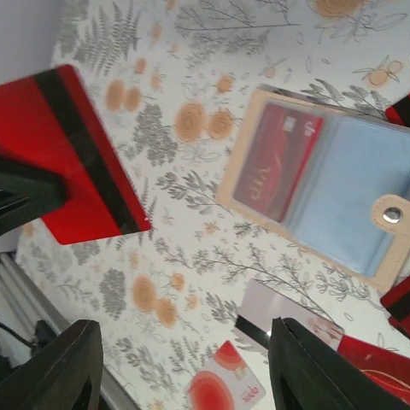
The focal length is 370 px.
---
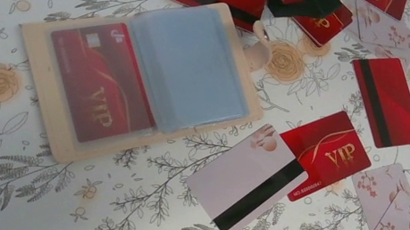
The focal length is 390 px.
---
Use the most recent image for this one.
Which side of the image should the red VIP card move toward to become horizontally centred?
Right.
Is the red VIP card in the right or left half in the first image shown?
Right.
